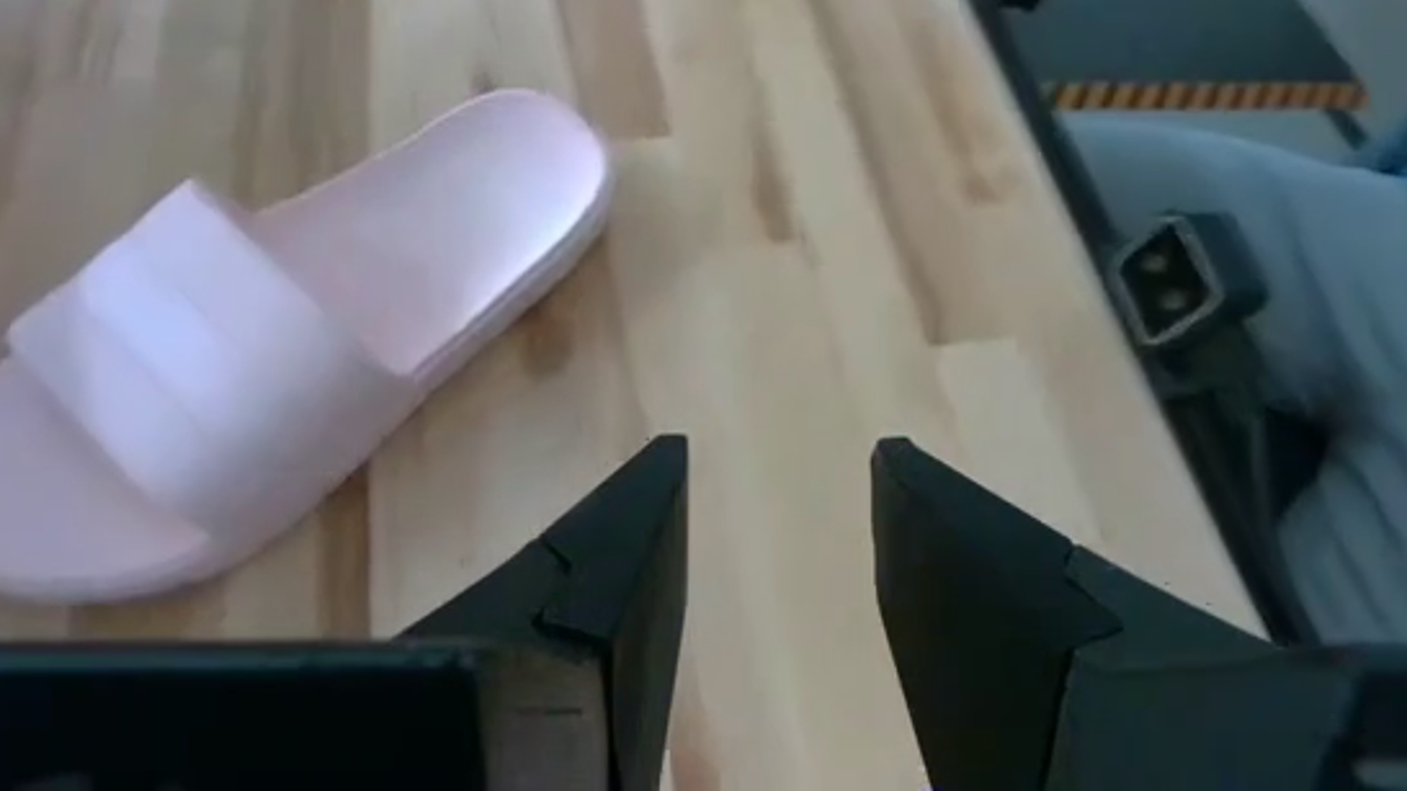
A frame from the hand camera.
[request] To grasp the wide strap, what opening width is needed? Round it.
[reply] 10 centimetres
